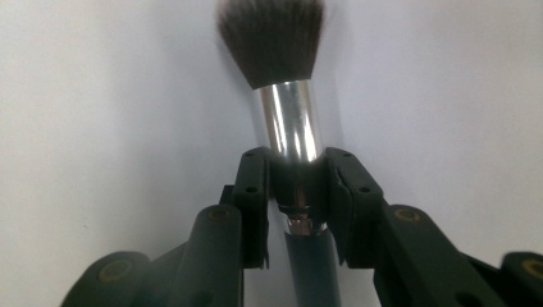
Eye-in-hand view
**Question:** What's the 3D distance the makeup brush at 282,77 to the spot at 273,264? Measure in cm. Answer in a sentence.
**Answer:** The real-world distance between the makeup brush at 282,77 and the spot at 273,264 is approximately 7.5 cm.

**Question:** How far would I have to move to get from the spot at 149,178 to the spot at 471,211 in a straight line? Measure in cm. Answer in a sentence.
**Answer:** distance from the spot at 149,178 to the spot at 471,211 is roughly 12.8 cm

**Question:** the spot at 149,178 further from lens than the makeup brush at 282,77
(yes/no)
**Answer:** Yes.

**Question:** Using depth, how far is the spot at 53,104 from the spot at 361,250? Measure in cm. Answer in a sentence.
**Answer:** Measured point to point, the spot at 53,104 and the spot at 361,250 are 12.3 cm apart.

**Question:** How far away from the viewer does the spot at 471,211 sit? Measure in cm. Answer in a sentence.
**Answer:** Looking through the camera, the spot at 471,211 is about 10.8 cm away.

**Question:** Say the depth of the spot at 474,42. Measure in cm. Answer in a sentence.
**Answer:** Measured from the camera, the spot at 474,42 is 9.9 cm away.

